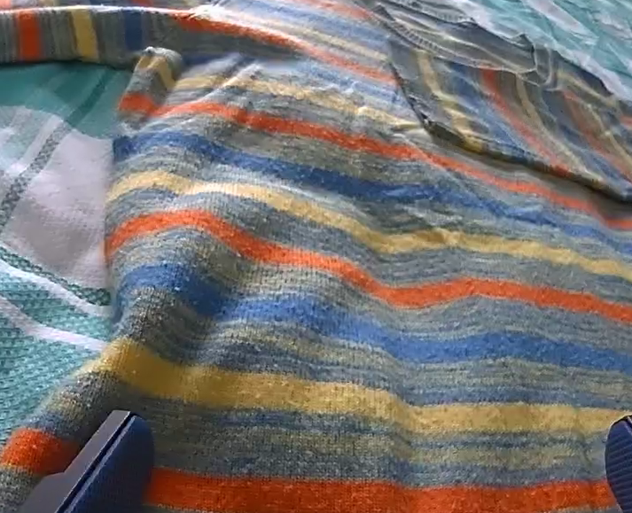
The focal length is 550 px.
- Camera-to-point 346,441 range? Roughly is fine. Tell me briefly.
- Point 346,441 appears at a camera distance of 135mm.
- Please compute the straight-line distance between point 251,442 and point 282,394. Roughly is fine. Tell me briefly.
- The distance from point 251,442 to point 282,394 is 16mm.
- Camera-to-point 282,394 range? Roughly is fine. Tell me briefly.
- Along the camera's viewing axis, point 282,394 is 140mm out.
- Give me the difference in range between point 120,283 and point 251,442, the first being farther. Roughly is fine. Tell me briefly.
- The range offset of point 120,283 beyond point 251,442 is 22mm.
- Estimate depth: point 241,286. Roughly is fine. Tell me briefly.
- Point 241,286 is at a depth of 161mm.
